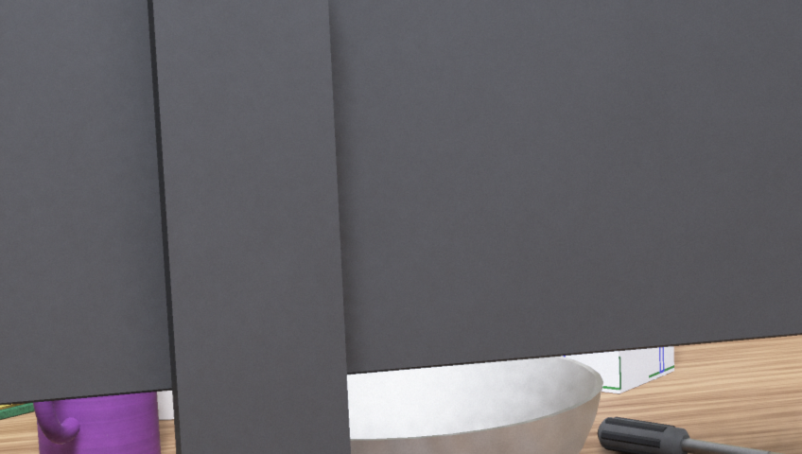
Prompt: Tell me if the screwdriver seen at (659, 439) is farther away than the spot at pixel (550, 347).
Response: Yes

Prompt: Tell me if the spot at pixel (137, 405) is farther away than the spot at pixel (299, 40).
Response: Yes

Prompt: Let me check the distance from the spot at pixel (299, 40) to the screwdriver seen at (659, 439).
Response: 46.5 cm

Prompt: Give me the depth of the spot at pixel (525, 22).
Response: 67.2 cm

